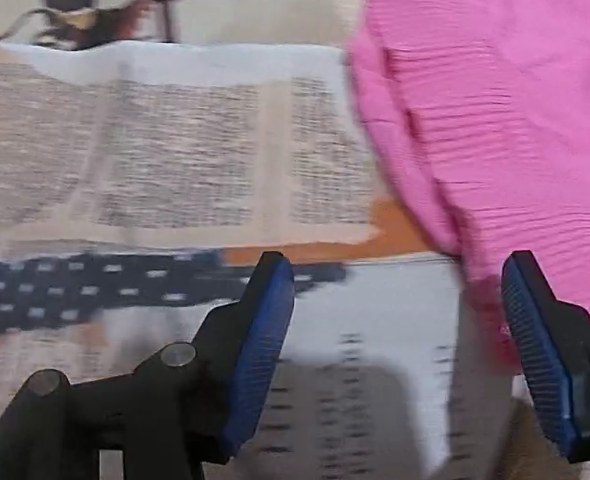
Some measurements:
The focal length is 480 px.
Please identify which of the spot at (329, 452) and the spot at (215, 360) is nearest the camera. spot at (215, 360)
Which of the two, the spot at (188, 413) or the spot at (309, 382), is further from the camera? spot at (309, 382)
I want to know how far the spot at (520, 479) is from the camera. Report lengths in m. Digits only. 0.112
